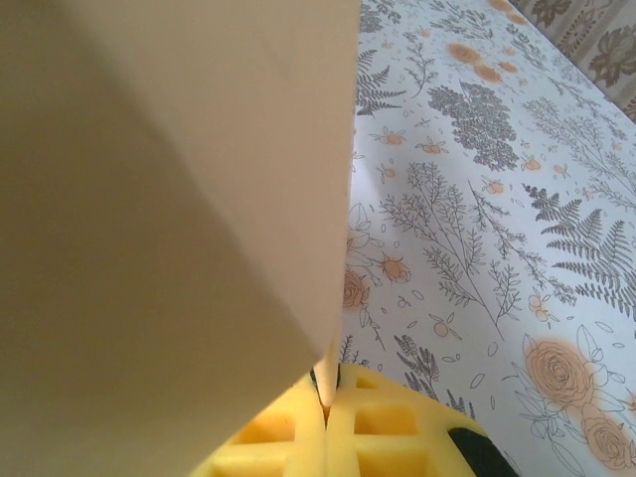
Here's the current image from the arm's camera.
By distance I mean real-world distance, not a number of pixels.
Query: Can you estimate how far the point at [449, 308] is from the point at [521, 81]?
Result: roughly 323 mm
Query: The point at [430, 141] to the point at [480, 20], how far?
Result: roughly 288 mm
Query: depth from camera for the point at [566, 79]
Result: roughly 459 mm
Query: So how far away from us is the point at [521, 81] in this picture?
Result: roughly 436 mm
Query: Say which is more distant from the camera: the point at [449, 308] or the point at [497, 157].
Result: the point at [497, 157]
